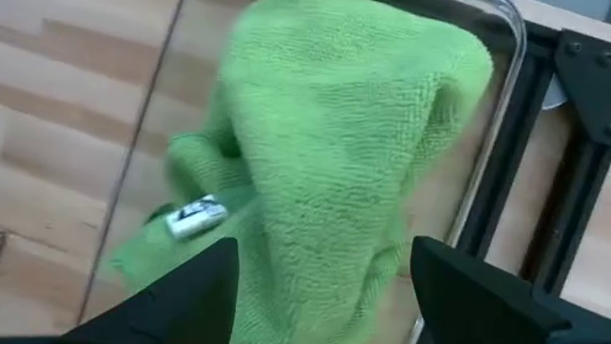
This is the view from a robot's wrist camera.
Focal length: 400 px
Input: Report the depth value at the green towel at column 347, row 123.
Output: 16 cm
